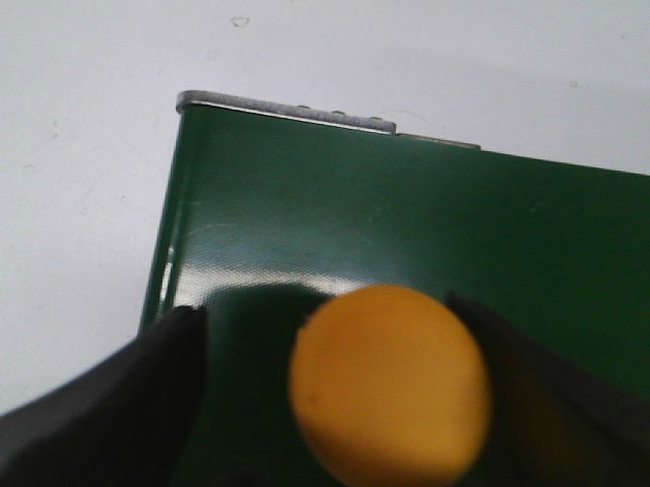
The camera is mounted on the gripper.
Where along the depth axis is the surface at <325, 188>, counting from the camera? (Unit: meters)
0.178 m
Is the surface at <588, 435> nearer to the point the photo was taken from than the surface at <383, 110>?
yes
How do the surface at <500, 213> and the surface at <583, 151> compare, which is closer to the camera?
the surface at <500, 213>
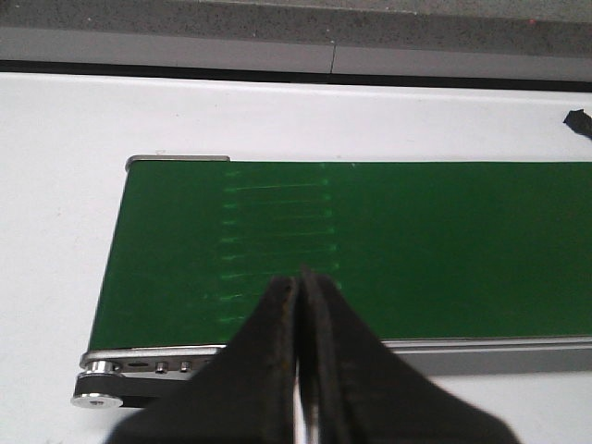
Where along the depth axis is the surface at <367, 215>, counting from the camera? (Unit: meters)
0.338 m
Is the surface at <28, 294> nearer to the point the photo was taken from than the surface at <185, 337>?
no
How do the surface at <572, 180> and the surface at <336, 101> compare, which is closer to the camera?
the surface at <572, 180>
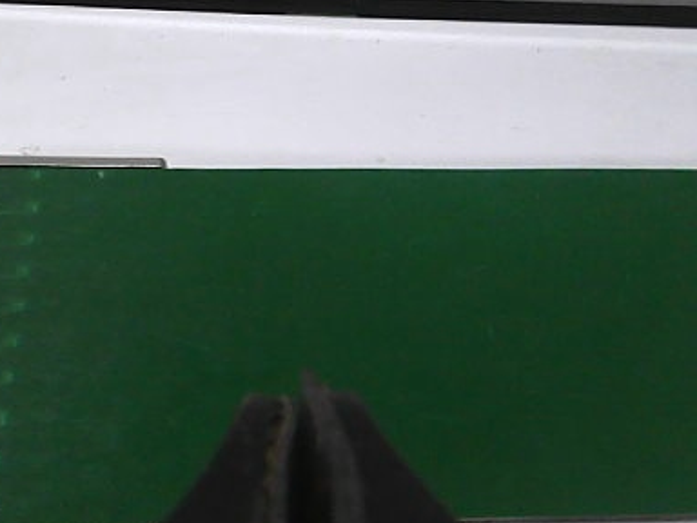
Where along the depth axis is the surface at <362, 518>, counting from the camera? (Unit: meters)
0.084 m
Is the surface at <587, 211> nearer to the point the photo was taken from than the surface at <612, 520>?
no
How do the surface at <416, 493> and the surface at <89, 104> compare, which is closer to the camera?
the surface at <416, 493>
